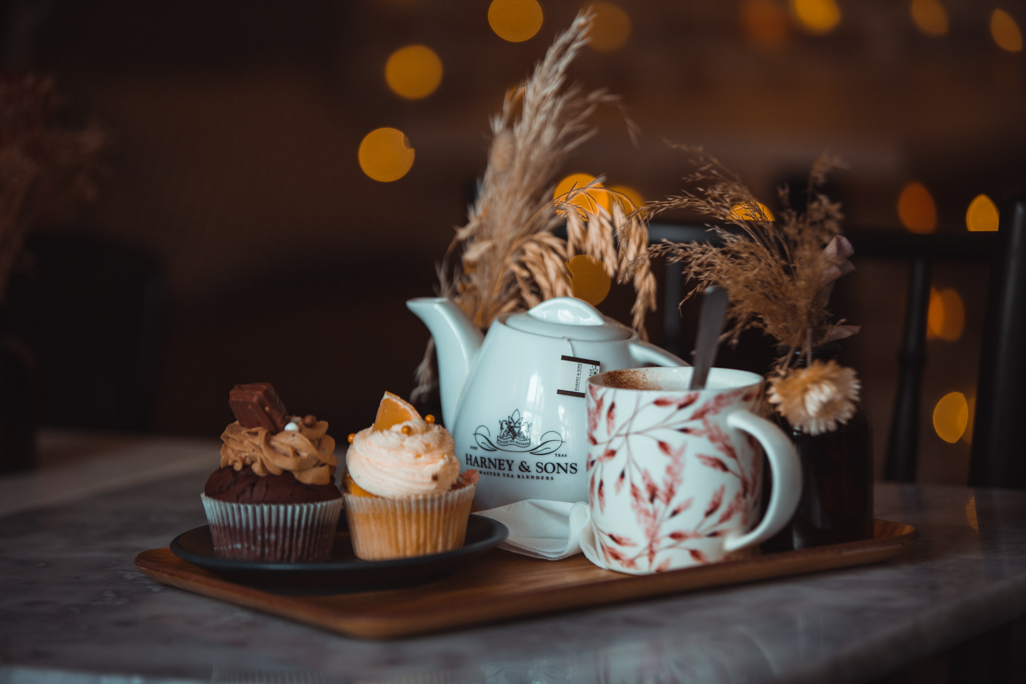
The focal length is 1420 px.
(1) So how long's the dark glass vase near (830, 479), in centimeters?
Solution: 10.7 centimetres
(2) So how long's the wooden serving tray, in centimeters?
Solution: 38.5 centimetres
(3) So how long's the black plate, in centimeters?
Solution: 16.3 centimetres
